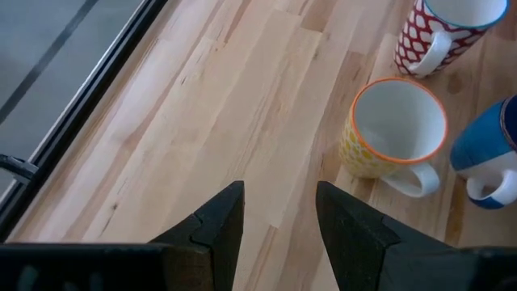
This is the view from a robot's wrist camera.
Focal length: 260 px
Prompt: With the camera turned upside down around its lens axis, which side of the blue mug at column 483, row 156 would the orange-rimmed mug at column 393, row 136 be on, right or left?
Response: Right

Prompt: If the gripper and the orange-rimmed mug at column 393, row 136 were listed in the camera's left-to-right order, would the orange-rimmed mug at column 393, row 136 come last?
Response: Yes

